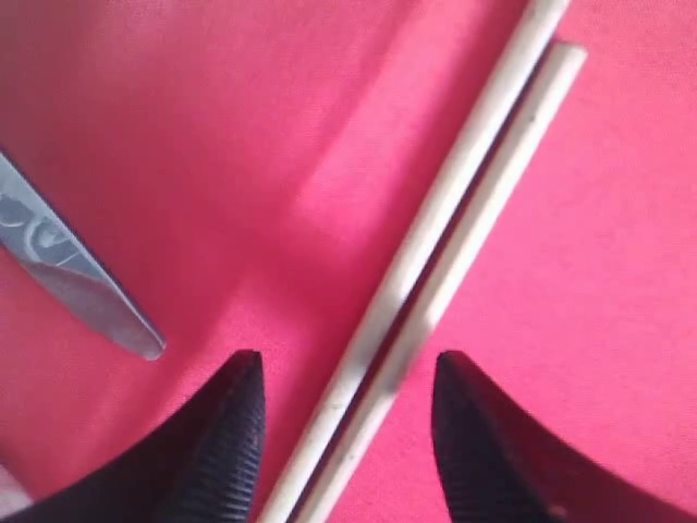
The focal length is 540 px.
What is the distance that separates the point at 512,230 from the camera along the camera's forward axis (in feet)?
0.401

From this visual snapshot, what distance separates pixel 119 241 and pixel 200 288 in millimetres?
23

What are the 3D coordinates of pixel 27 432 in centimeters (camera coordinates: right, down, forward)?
(-8.6, 5.2, 14.6)

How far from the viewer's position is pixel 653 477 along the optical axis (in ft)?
0.439

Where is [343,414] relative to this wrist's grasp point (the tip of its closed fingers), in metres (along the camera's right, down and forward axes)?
(0.000, 0.012, 0.017)

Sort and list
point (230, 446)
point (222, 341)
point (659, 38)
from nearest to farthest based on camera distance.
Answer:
point (230, 446) → point (659, 38) → point (222, 341)

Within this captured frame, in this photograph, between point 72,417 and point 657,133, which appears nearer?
point 657,133

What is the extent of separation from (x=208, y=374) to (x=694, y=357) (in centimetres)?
11.7

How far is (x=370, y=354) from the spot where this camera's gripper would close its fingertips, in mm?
13

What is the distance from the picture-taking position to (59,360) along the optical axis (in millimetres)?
141

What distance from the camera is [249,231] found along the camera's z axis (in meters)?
0.128

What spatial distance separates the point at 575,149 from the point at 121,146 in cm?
10.2

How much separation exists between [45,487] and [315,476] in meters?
0.076

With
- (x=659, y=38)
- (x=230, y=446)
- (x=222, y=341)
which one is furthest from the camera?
(x=222, y=341)

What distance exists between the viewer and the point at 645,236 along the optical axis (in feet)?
0.393

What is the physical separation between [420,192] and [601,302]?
1.92 inches

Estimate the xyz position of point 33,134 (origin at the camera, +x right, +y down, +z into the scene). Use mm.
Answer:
(-73, -25, 127)

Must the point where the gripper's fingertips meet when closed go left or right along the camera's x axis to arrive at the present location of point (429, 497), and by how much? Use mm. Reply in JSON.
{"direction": "right", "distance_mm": 22}

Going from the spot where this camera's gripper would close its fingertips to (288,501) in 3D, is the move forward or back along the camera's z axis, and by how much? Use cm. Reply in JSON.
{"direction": "forward", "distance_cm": 2.2}

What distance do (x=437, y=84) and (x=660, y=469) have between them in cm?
10.8

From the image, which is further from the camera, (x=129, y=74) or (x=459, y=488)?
(x=129, y=74)

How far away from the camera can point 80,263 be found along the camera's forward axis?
13.2 cm

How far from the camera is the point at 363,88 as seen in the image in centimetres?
11.8

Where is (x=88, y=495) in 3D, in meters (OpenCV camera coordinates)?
(-0.031, 0.031, 0.065)

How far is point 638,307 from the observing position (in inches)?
4.88

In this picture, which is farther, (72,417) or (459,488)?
(72,417)

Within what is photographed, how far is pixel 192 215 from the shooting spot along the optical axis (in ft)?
0.421
